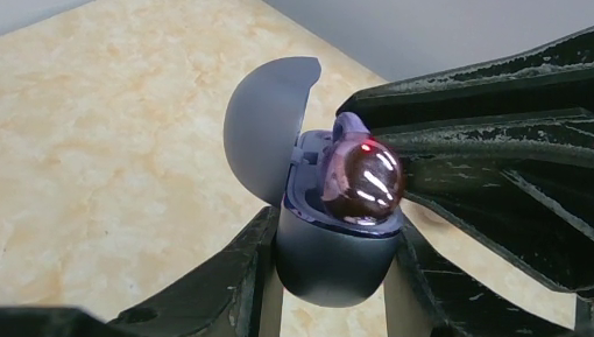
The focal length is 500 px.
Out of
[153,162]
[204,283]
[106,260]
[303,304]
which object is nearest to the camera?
[204,283]

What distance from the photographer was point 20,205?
432 mm

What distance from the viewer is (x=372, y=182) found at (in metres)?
0.103

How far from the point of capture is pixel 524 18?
687mm

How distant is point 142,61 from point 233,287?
560 mm

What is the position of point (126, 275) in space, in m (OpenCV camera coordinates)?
(-0.139, 0.088, 0.424)

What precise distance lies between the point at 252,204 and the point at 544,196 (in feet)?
1.372

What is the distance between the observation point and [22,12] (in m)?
0.563

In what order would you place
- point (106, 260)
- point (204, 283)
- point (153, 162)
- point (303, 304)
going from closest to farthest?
point (204, 283) → point (106, 260) → point (303, 304) → point (153, 162)

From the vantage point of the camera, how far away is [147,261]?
1.435 feet

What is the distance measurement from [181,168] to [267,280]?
41.8 centimetres

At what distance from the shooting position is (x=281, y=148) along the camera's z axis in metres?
0.108

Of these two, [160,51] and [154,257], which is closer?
[154,257]

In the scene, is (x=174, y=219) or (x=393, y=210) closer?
(x=393, y=210)

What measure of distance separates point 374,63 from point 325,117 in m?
0.230

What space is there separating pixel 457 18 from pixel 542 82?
2.226 feet

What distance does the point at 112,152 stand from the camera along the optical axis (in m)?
0.501

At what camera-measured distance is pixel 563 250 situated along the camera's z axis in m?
0.132

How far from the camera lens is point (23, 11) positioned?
22.20 inches

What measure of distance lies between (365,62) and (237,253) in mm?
769

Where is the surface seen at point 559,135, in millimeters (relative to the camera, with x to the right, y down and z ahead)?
(55, -7, 100)

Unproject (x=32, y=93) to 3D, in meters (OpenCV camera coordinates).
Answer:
(-0.261, -0.074, 0.513)
